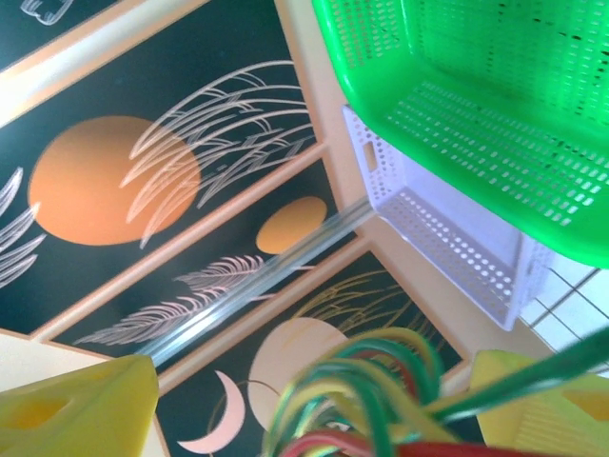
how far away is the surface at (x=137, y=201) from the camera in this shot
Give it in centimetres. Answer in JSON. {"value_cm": 56.8}
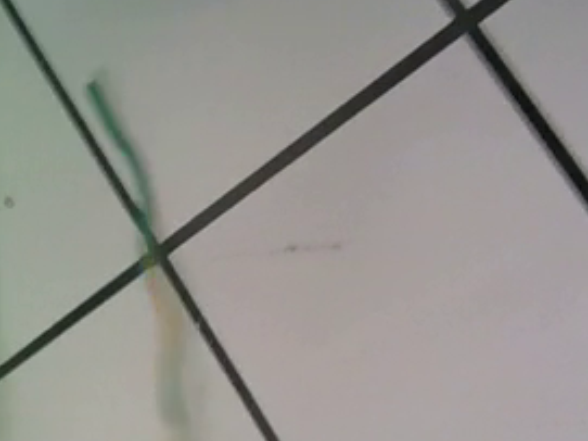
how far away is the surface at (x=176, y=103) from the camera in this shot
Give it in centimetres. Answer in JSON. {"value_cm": 22.9}
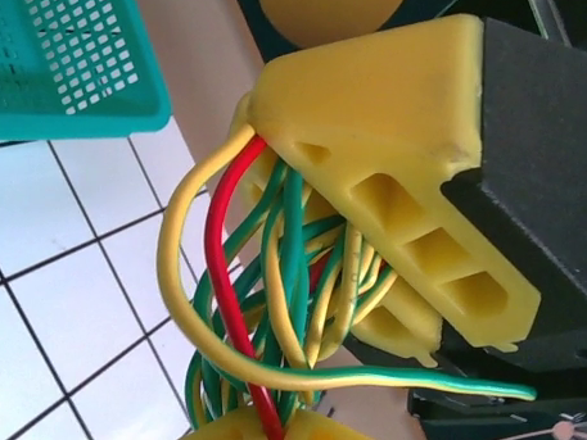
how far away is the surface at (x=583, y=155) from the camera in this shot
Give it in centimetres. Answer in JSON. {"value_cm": 9.1}
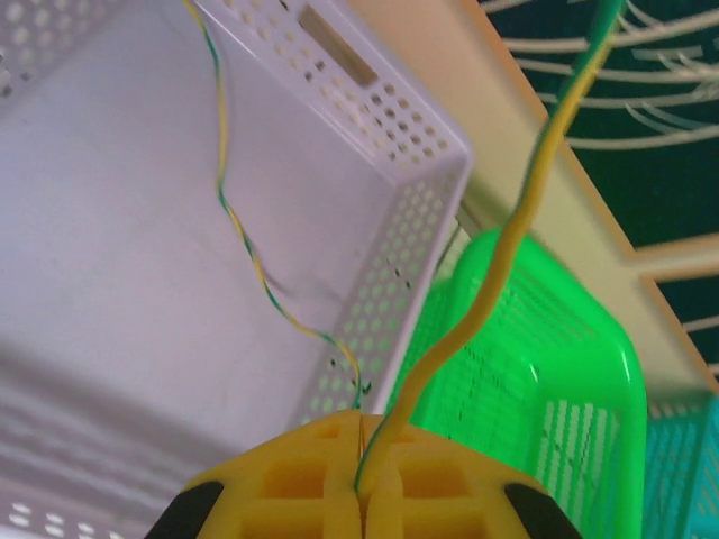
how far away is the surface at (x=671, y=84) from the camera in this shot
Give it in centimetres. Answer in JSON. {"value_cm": 30.5}
